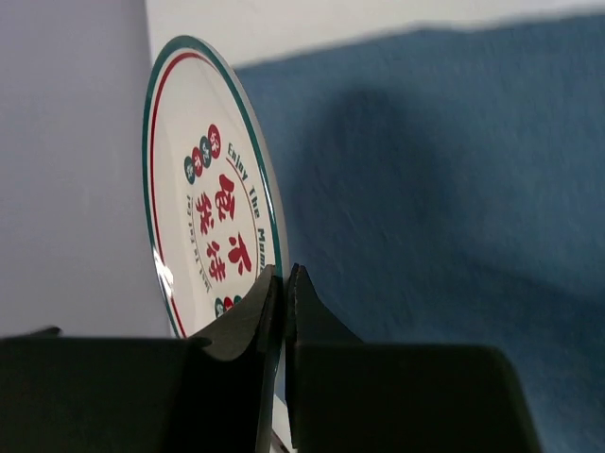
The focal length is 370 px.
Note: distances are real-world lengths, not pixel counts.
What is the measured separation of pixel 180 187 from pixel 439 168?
16.7cm

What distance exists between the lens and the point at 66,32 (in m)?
0.622

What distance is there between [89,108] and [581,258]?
29.92 inches

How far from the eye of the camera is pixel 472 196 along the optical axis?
0.653 ft

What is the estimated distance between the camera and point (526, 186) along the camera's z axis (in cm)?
17.5

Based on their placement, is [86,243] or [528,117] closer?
[528,117]

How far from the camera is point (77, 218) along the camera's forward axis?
70.6 cm

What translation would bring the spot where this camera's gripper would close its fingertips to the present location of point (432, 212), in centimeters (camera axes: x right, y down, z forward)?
(8.4, -2.8, 7.2)

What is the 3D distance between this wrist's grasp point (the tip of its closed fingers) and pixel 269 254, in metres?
0.018

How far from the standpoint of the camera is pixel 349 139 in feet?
0.889

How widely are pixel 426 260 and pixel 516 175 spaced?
75 mm

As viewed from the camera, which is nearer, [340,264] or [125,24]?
[340,264]

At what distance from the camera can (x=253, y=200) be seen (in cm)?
17.1

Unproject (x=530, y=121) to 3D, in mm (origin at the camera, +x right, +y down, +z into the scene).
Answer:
(105, -51, 169)

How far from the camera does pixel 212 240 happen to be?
226mm

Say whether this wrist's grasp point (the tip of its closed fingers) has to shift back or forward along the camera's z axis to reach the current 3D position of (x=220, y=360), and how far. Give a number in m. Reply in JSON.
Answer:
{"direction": "back", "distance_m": 0.108}

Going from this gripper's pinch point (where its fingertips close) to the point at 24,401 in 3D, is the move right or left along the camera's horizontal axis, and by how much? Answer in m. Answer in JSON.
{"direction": "left", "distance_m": 0.017}

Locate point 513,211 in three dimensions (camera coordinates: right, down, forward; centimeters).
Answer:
(10.5, -1.0, 18.2)

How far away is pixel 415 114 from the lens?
0.723 feet

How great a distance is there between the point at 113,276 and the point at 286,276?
761mm

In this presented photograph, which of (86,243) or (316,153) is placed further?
(86,243)

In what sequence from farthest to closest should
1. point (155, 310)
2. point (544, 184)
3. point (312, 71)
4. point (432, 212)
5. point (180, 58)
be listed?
point (155, 310) → point (312, 71) → point (432, 212) → point (180, 58) → point (544, 184)

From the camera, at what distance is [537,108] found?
0.166m

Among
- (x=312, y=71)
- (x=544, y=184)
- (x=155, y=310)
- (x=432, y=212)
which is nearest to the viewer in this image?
(x=544, y=184)

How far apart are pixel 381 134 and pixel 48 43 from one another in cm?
65.3

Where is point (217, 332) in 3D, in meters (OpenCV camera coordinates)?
(-0.018, 0.021, 0.079)

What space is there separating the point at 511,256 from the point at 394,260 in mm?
81
